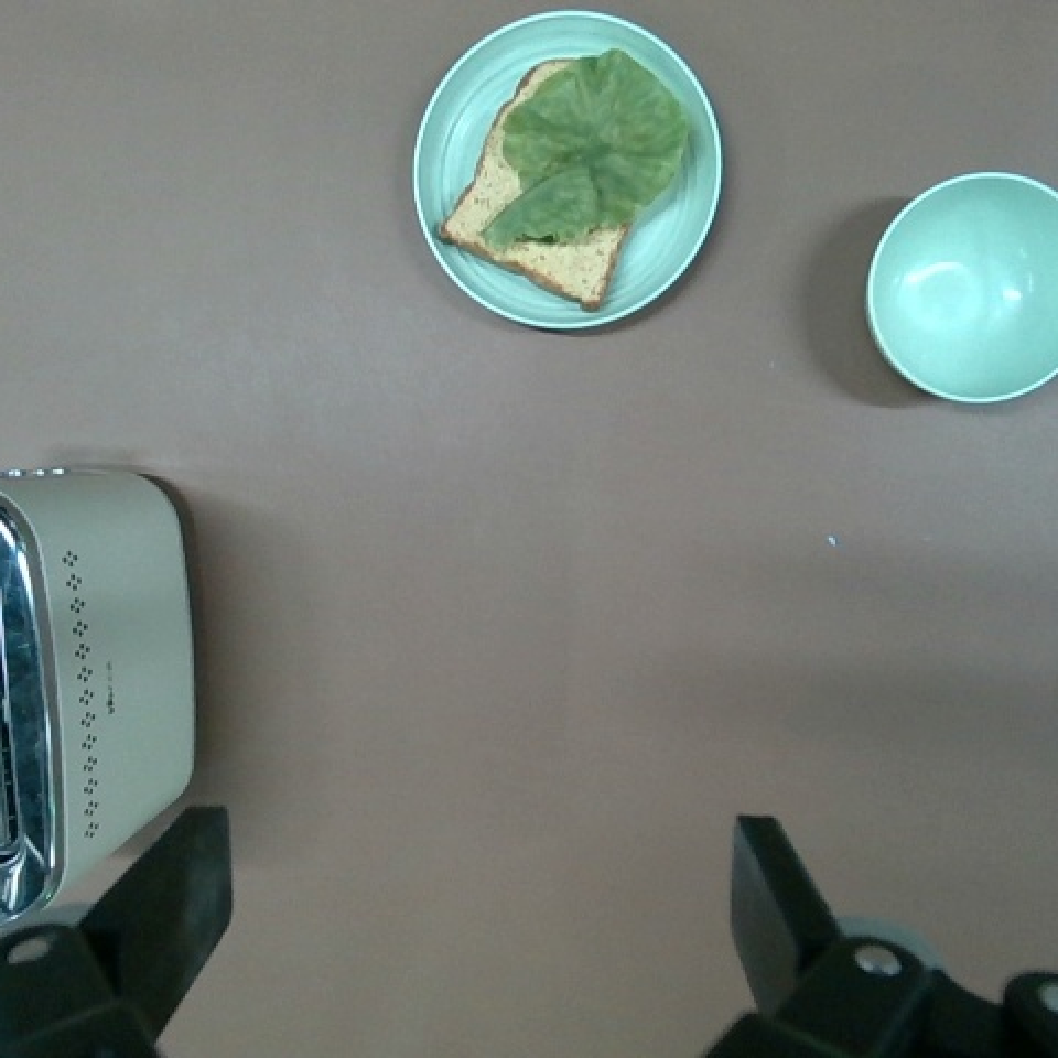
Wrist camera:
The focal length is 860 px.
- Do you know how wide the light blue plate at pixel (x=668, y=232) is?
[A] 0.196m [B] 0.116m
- A
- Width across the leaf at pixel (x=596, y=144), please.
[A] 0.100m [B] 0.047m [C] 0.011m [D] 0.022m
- A
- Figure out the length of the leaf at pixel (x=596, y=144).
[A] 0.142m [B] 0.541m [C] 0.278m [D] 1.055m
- A
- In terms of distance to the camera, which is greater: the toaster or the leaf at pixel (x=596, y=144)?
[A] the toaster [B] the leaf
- B
